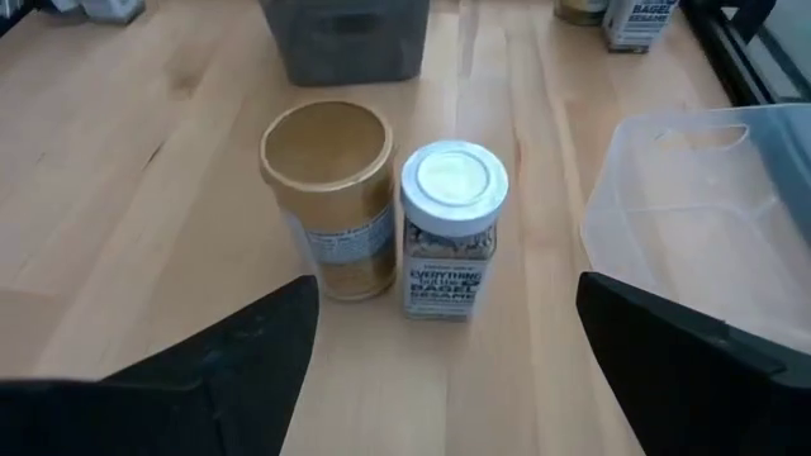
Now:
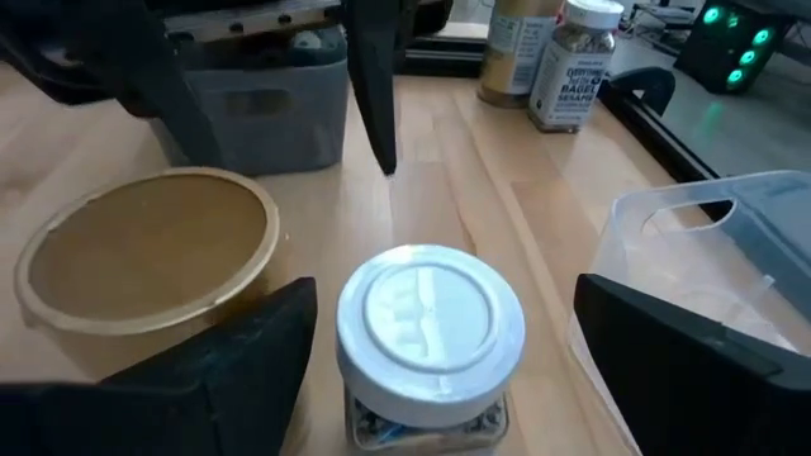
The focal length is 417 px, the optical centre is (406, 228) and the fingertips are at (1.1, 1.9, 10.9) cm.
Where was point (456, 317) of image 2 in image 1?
[468, 180]
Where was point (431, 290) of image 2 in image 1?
[457, 166]
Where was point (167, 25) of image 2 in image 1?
out of view
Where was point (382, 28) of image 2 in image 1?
out of view
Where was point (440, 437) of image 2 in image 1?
[453, 248]
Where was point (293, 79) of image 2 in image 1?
[384, 2]
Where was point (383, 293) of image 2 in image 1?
[429, 165]
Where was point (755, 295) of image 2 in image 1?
[761, 214]
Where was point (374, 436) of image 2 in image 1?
[417, 243]
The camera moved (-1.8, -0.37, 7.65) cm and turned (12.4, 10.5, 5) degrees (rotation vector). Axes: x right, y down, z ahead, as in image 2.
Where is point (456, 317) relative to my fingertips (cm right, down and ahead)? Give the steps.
Same point in image 1: (468, 180)
Lens distortion: small
Without the rotation = (468, 180) rotated by (-12.4, -10.5, -5) degrees = (390, 269)
Disparity in x = 390 - 456 = -66 px
Pixels from centre = 390 - 406 = -16 px
Depth = (focal length * move right - pixels from centre * move ahead) / disparity = (417 * (-1.8) - (-16) * 7.65) / (-66) = (-750.6 - (-122.4)) / (-66) = -628.2 / (-66) = 9.5 cm
Right of the camera = (x - centre x) * depth / focal length = (456 - 406) * 9.5 / 417 = 1.1 cm
Down from the camera = (y - centre y) * depth / focal length = (317 - 228) * 9.5 / 417 = 2.0 cm
From the fingertips = (right, down, depth) - fingertips = (1.1, 2.0, 9.5) - (1.1, 1.9, 10.9) = (0.0, 0.1, -1.4) cm
Between the fingers? yes
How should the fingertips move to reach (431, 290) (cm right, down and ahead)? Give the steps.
Same point in image 1: (457, 166)
Lens distortion: small
Without the rotation = (457, 166) rotated by (-12.4, -10.5, -5) degrees = (378, 256)
Disparity in x = 378 - 431 = -53 px
Pixels from centre = 378 - 406 = -28 px
Depth = (focal length * move right - pixels from centre * move ahead) / disparity = (417 * (-1.8) - (-28) * 7.65) / (-53) = (-750.6 - (-214.2)) / (-53) = -536.4 / (-53) = 10.1 cm
Right of the camera = (x - centre x) * depth / focal length = (431 - 406) * 10.1 / 417 = 0.6 cm
Down from the camera = (y - centre y) * depth / focal length = (290 - 228) * 10.1 / 417 = 1.5 cm
From the fingertips = (right, down, depth) - fingertips = (0.6, 1.5, 10.1) - (1.1, 1.9, 10.9) = (-0.5, -0.4, -0.8) cm
Between the fingers? yes
